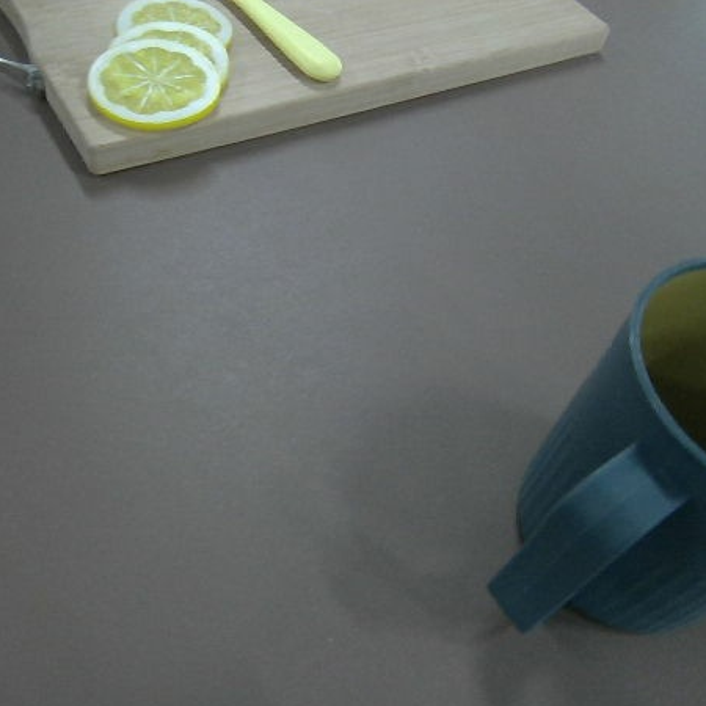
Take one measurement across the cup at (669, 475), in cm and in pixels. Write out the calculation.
Real size ≈ 11.3 cm
Endpoints: (669, 270), (669, 628)
Apparent size = 628 - 270 = 358 px
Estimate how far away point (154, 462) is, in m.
0.253
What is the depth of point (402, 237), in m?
0.336
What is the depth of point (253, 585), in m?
0.233
